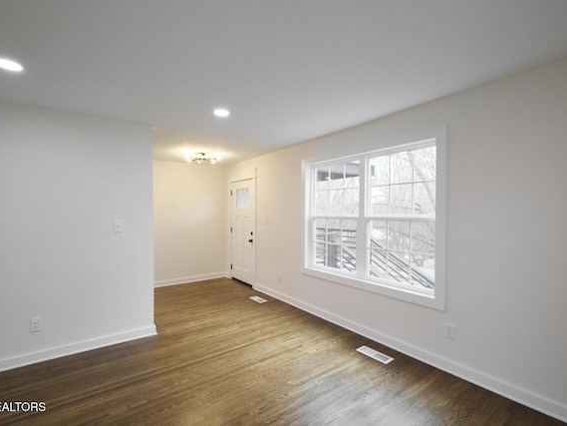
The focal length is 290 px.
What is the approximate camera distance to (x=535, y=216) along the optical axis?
2107 mm

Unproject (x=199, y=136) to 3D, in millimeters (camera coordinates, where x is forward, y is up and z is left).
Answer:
(3716, 997, 1093)

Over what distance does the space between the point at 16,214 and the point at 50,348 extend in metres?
1.32

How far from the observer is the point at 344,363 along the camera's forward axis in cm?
268

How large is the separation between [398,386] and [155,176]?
491cm

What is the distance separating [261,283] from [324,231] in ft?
5.68

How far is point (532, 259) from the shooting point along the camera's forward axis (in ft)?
6.96

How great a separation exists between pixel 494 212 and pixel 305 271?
2404 millimetres

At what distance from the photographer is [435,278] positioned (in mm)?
2652

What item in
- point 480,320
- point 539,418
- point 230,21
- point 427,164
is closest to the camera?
point 230,21

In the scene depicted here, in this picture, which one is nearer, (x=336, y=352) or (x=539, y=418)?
(x=539, y=418)

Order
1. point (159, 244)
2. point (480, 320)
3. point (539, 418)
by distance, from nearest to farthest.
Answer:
point (539, 418), point (480, 320), point (159, 244)

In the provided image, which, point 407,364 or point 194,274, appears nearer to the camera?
point 407,364

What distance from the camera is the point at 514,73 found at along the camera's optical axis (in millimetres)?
2150

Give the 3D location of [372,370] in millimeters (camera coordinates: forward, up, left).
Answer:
(2561, -1389, -778)

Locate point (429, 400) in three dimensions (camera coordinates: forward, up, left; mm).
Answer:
(2171, -1393, -1086)

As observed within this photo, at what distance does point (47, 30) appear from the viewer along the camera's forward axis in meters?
1.55

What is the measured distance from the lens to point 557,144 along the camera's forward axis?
2.02m

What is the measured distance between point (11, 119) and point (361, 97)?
125 inches

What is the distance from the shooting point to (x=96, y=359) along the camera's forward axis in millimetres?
2717

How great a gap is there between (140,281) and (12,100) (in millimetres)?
2096

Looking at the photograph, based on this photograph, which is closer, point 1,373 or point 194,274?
point 1,373

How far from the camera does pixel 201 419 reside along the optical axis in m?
1.92
